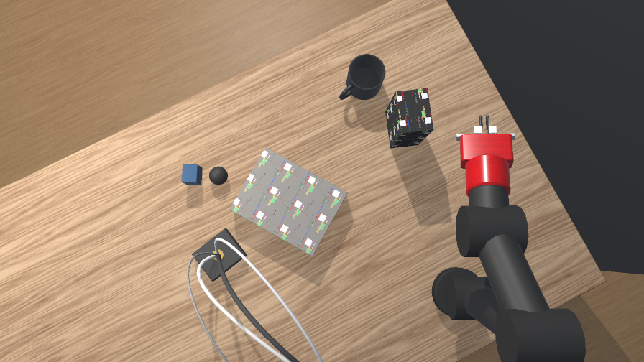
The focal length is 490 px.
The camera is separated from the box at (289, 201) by 109.3 centimeters.
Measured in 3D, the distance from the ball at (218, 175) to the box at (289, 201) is 17.4 centimeters.
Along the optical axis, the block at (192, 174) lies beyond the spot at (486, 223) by 32.9 centimeters.
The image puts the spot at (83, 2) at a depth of 198.8 centimeters.
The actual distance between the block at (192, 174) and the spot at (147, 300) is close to 30.4 centimeters.
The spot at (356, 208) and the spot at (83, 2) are 155.5 centimeters apart.
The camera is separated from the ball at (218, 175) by 111.3 centimeters.
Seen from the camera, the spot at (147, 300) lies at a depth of 111.8 centimeters.
